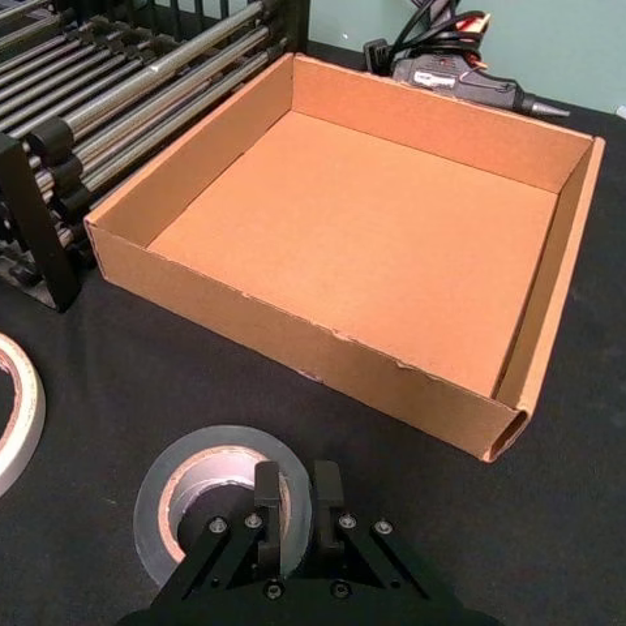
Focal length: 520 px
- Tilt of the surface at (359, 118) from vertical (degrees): 4 degrees
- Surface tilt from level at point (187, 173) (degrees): 89 degrees
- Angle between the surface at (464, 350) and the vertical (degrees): 89 degrees
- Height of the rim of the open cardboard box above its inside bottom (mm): 39 millimetres
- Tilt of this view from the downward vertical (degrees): 40 degrees
